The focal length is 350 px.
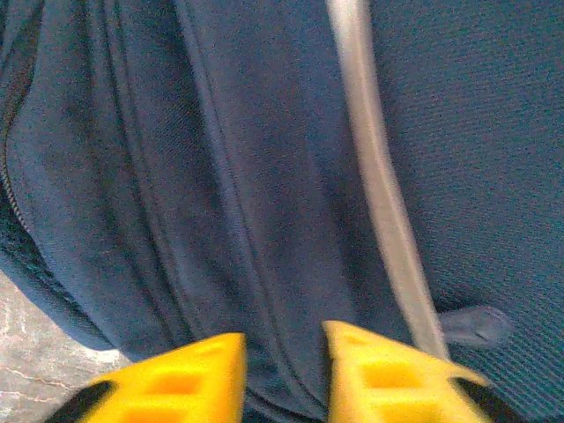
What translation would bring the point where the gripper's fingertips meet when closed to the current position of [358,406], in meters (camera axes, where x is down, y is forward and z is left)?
(-0.002, -0.035, -0.013)

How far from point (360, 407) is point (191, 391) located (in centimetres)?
3.6

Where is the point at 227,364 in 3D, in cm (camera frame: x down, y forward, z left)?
(3.2, 7.2, 1.0)

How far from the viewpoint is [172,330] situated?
0.144 meters

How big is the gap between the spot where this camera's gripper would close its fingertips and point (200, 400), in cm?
3.7

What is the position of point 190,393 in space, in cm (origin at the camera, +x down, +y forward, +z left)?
(3.8, 7.2, 1.8)

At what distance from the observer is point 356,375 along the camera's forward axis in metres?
0.066

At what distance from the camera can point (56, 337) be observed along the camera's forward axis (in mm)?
186

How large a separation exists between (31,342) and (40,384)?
2.4cm

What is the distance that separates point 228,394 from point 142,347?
88 mm

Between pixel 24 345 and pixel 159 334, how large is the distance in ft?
0.318

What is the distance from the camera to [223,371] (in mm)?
69

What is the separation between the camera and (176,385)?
0.239 feet

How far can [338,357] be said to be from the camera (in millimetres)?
74

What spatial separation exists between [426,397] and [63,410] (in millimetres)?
61

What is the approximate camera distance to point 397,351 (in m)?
0.074

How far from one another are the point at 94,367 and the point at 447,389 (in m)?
0.191

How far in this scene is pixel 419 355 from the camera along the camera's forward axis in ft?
0.239

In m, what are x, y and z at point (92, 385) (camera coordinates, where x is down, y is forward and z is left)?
(0.032, 0.064, 0.035)

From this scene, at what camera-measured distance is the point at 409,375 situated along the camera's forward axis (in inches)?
2.78
